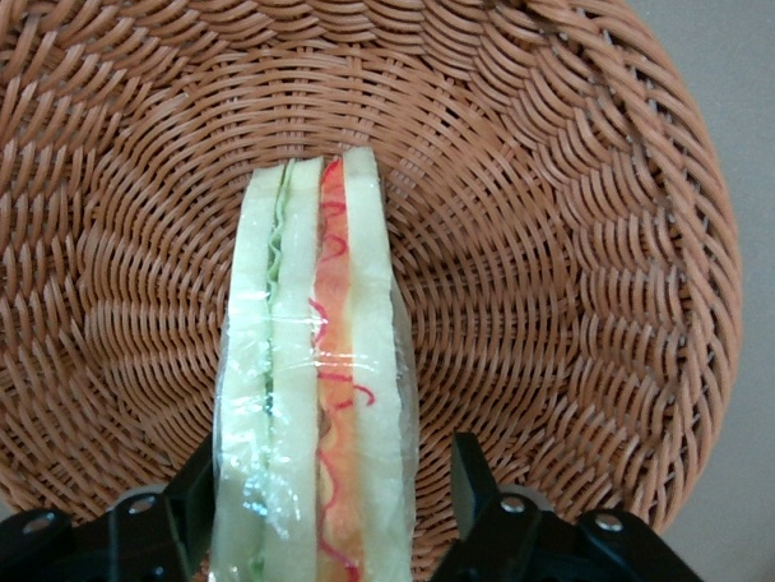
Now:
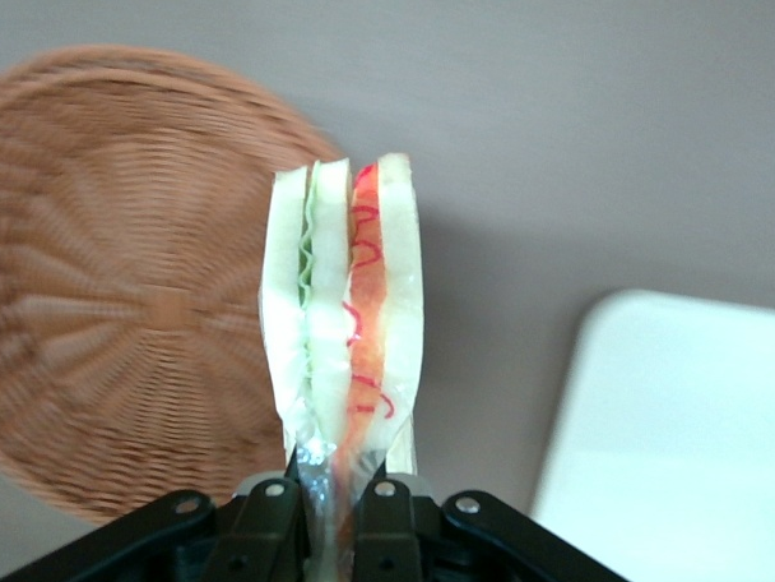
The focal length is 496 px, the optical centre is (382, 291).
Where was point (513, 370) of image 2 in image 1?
[731, 550]
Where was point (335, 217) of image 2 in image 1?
moved
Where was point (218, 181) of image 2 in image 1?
[455, 167]
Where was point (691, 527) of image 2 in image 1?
out of view
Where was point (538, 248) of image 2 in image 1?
out of view
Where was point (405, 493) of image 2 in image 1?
on the gripper
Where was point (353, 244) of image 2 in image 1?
moved
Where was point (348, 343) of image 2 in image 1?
moved
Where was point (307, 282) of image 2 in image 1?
moved
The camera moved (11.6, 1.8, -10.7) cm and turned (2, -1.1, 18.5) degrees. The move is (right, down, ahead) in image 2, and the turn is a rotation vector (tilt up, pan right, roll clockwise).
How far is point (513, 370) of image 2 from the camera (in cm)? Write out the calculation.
Match in image 1: (731, 550)
Lens distortion: small
Without the rotation = (731, 550) rotated by (-2, 1.1, -18.5) degrees = (820, 446)
Disparity in x = 820 − 513 = 307 px
Pixels from centre = 820 − 382 = 438 px
Depth = (focal length × move right − pixels from centre × move ahead) / disparity = (496 × 11.6 − 438 × (-10.7)) / 307 = (5753.6 − (-4686.6)) / 307 = 10440.2 / 307 = 34.0 cm
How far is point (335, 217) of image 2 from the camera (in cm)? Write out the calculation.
Match in image 1: it moved, so can't triangulate
Depth ≈ 14.6 cm
